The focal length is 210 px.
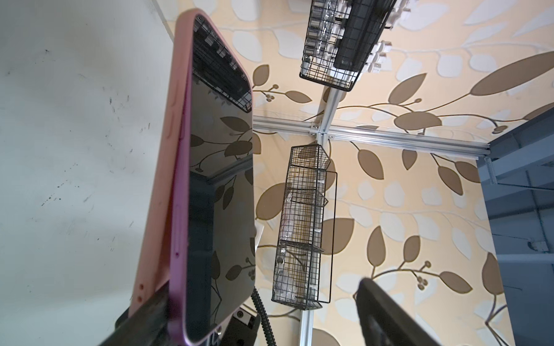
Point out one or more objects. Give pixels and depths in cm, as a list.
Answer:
- pink phone case [164, 180]: 8.4 cm

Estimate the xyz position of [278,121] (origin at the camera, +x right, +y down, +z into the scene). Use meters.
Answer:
(0.004, -0.174, 0.745)

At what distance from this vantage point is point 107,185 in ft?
1.154

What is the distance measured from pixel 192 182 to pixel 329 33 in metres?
0.277

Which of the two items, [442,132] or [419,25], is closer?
[419,25]

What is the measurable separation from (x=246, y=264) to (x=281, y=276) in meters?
0.371

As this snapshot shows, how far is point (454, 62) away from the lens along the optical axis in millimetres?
467

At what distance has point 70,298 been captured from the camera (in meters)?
0.312

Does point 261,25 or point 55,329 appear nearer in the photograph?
point 55,329

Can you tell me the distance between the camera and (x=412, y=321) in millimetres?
70

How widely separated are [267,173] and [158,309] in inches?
25.21

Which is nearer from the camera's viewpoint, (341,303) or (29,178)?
(29,178)

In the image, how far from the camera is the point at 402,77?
51.8cm

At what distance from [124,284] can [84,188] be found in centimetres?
22.4

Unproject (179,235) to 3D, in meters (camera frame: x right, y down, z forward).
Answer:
(-0.039, 0.023, 0.082)

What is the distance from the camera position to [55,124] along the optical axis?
0.263 metres

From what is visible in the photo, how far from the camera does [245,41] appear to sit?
0.493 m

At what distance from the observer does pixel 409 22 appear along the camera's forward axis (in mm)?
404
